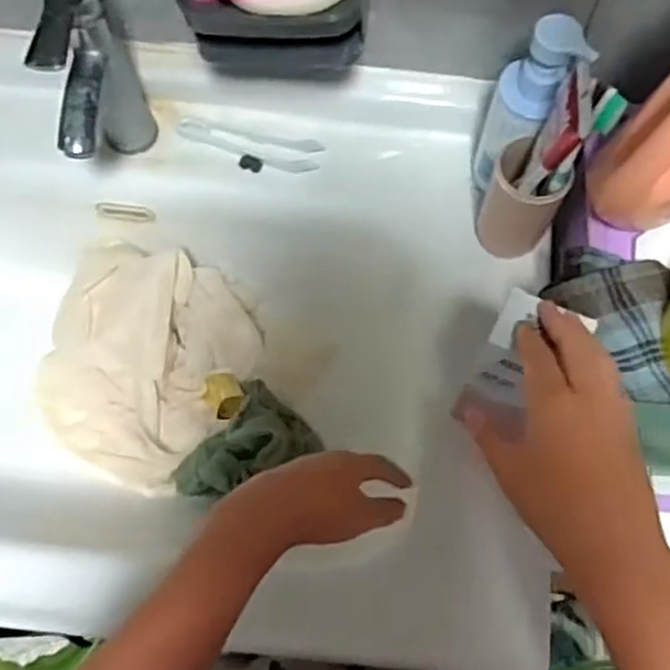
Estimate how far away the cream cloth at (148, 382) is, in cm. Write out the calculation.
Endpoints: (209, 267), (89, 464)
Physical span ≈ 22.1 cm
Span in the image = √((209 - 89)² + (464 - 267)²) = 231 px
Focal length ≈ 730 px
Distance = focal length · physical span / span in the image = 730 · 22.1 / 231 = 69.8 cm
